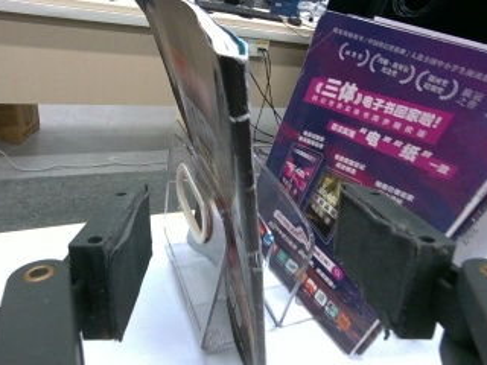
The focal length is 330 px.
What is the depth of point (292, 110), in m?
0.34
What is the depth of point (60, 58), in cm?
128.8
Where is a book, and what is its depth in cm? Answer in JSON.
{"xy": [411, 120], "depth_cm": 24.4}
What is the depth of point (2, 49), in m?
1.20
